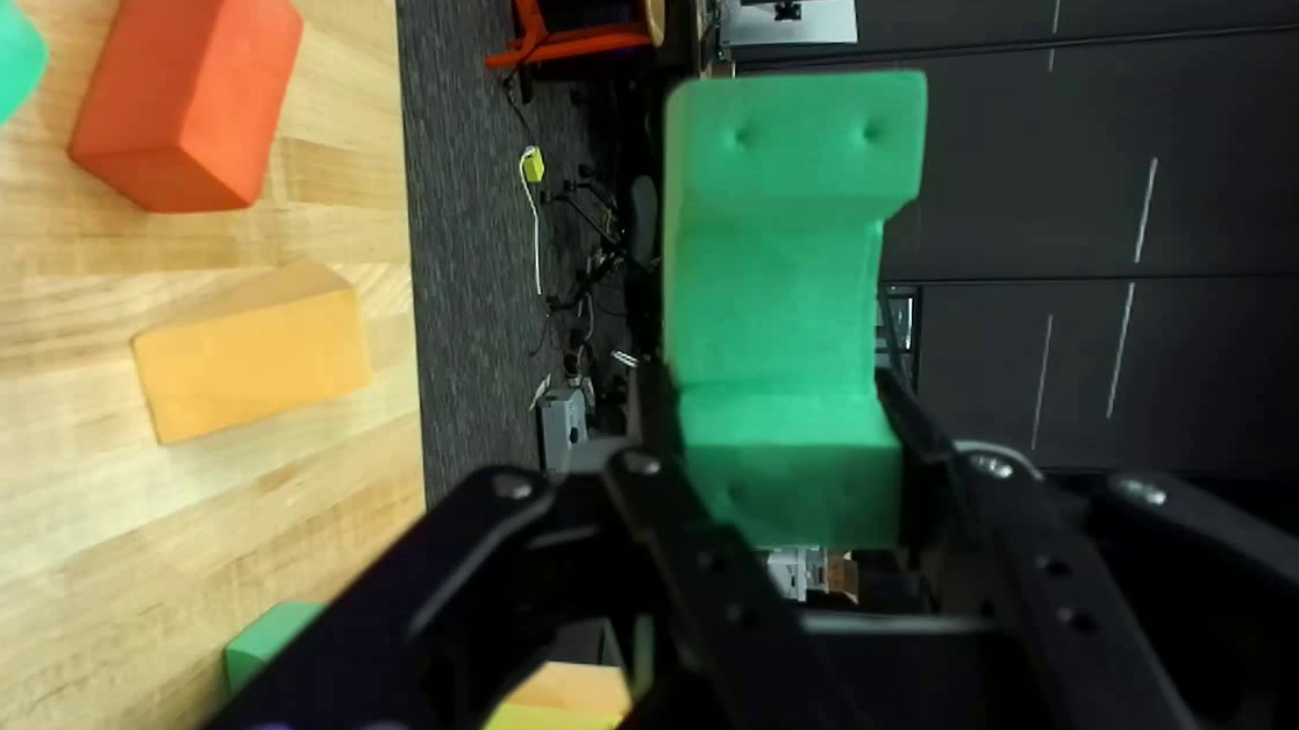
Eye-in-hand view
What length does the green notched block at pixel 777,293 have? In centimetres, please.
Roughly 7.9 centimetres
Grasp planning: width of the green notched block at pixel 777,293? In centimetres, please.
Roughly 3.8 centimetres
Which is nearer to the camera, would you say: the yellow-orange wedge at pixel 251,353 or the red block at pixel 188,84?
The red block
